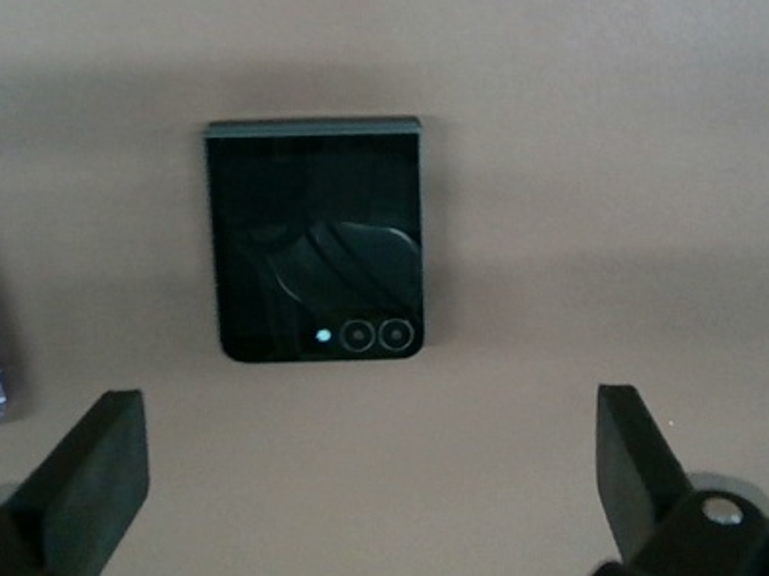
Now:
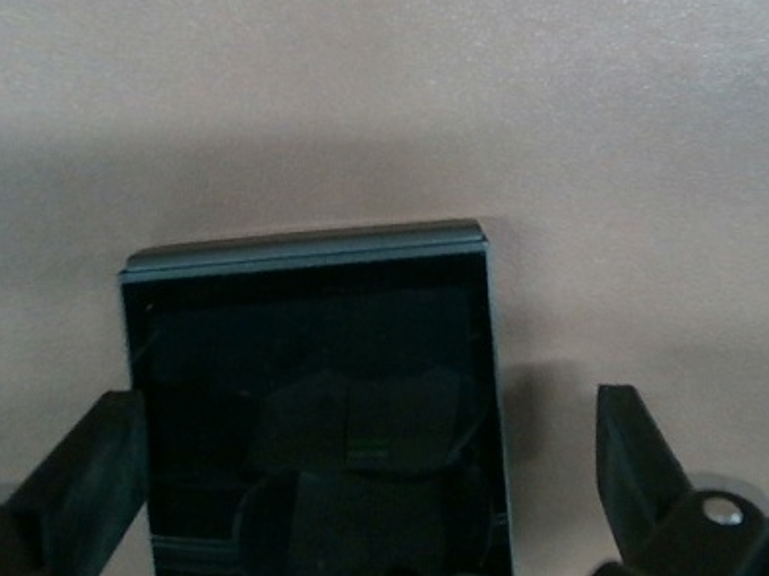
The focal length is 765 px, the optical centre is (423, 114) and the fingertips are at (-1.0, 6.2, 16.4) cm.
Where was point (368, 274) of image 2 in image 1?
[350, 141]
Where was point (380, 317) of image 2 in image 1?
[356, 166]
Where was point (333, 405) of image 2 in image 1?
[323, 221]
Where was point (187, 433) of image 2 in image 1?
[242, 224]
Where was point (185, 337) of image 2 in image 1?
[242, 169]
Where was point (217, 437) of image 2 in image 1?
[258, 227]
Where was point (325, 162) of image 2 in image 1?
[328, 74]
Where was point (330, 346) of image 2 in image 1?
[325, 181]
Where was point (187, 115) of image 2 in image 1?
[245, 41]
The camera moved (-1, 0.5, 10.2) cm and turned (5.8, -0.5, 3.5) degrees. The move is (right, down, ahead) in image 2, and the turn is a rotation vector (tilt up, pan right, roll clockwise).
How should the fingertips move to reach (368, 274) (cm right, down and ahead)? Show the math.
Same point in image 1: (350, 141)
Lens distortion: small
Without the rotation = (350, 141) rotated by (-5.8, 0.5, -3.5) degrees = (360, 223)
Disparity in y = 223 - 274 = -51 px
Pixels from centre = 223 - 114 = 109 px
Depth = (focal length · move down - pixels from centre · move ahead) / disparity = (765 · 0.5 - 109 · 10.2) / (-51) = (382.5 - 1111.8) / (-51) = -729.3 / (-51) = 14.3 cm
Right of the camera = (x - centre x) · depth / focal length = (368 - 423) · 14.3 / 765 = -1.0 cm
Down from the camera = (y - centre y) · depth / focal length = (274 - 114) · 14.3 / 765 = 3.0 cm
Offset = (right, down, depth) - fingertips = (-1.0, 3.0, 14.3) - (-1.0, 6.2, 16.4) = (0.0, -3.2, -2.1) cm
Between the fingers? no
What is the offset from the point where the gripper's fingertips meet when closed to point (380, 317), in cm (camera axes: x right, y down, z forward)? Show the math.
Same point in image 1: (356, 166)
Lens distortion: small
Without the rotation = (356, 166) rotated by (-5.8, 0.5, -3.5) degrees = (368, 248)
Disparity in y = 248 - 317 = -69 px
Pixels from centre = 248 - 114 = 134 px
Depth = (focal length · move down - pixels from centre · move ahead) / disparity = (765 · 0.5 - 134 · 10.2) / (-69) = (382.5 - 1366.8) / (-69) = -984.3 / (-69) = 14.3 cm
Right of the camera = (x - centre x) · depth / focal length = (380 - 423) · 14.3 / 765 = -0.8 cm
Down from the camera = (y - centre y) · depth / focal length = (317 - 114) · 14.3 / 765 = 3.8 cm
Offset = (right, down, depth) - fingertips = (-0.8, 3.8, 14.3) - (-1.0, 6.2, 16.4) = (0.2, -2.4, -2.1) cm
Between the fingers? no
